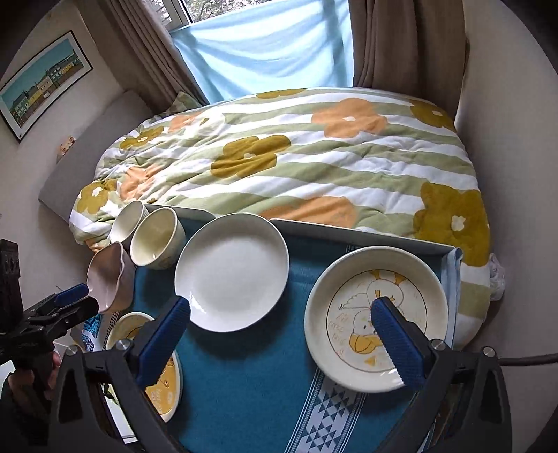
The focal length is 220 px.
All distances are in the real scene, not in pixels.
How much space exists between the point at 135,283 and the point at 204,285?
0.18 metres

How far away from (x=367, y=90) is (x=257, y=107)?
0.52 m

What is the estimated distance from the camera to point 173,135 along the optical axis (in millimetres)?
955

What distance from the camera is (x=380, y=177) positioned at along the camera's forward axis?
535 mm

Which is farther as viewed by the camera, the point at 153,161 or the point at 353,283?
the point at 153,161

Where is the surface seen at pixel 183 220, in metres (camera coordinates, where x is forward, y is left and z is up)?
(0.382, 0.185, 0.032)

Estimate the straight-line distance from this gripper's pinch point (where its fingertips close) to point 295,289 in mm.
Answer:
144

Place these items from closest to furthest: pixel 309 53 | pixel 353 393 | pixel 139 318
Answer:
pixel 353 393 < pixel 139 318 < pixel 309 53

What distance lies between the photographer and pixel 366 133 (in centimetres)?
62.5

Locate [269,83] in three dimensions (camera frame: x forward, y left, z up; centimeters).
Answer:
(110.4, 6.7, 96.5)

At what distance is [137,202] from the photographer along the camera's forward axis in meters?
0.39

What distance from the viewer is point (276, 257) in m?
0.28

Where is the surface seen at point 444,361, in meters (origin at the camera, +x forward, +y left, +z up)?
(0.050, -0.060, -0.046)

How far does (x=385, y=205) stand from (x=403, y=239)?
295 millimetres

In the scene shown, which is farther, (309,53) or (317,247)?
(309,53)

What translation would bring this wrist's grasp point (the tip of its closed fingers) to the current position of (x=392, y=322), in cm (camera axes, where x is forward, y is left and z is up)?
(-4.7, -5.0, -0.3)

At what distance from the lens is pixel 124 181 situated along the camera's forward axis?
0.84 m

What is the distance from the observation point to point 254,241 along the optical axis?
31.0cm

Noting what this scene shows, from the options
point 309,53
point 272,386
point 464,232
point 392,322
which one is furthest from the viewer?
point 309,53

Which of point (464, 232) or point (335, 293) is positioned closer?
point (335, 293)

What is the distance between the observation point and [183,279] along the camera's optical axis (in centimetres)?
29.6

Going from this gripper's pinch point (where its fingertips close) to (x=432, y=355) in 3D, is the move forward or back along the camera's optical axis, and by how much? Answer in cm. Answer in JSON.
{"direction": "back", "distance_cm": 7.3}

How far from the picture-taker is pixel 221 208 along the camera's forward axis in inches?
23.46

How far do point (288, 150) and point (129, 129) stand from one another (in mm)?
1278

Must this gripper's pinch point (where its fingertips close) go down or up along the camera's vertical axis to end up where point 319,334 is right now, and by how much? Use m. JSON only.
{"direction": "down", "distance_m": 0.072}

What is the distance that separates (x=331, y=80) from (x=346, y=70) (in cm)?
11.3

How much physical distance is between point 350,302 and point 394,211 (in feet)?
1.11
